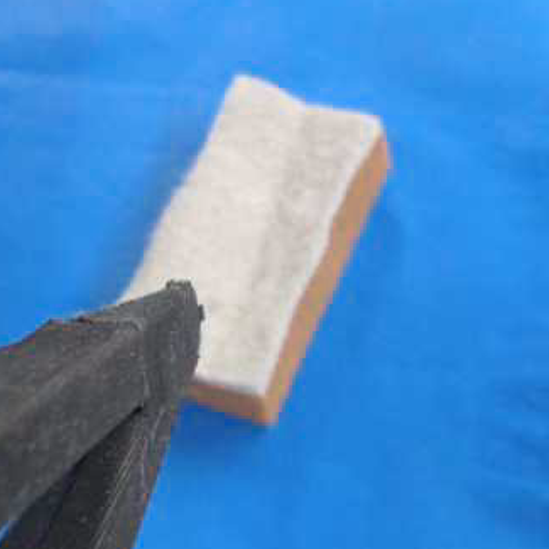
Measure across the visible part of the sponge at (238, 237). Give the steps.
Actual size ≈ 6.2 cm
Edges: (168, 205), (339, 283)
Apparent size = √((339 − 168)² + (283 − 205)²) = 188 px
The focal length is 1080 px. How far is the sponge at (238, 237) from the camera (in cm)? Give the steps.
Distance from the camera = focal length × actual size / apparent size = 1080 × 6.2 / 188 = 35.6 cm
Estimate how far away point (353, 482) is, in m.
0.330
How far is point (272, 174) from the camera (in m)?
0.343
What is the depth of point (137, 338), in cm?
13.6
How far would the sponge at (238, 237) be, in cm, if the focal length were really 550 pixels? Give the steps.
Distance from the camera = focal length × actual size / apparent size = 550 × 6.2 / 188 = 18.1 cm
